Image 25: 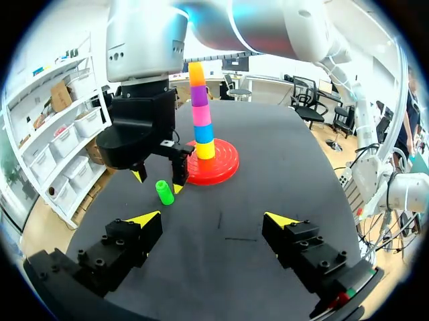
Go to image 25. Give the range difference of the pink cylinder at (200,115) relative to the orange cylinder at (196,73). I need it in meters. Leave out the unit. 0.055
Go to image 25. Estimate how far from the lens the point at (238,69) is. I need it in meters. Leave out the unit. 2.030
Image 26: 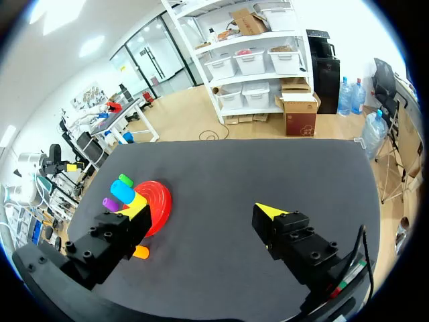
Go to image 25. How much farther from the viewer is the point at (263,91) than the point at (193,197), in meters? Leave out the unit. 2.041
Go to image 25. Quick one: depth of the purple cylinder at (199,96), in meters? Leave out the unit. 0.265
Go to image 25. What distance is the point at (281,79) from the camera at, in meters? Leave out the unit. 2.134
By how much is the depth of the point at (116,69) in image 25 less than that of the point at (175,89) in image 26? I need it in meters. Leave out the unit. 3.864
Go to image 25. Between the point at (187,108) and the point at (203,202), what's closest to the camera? point at (203,202)
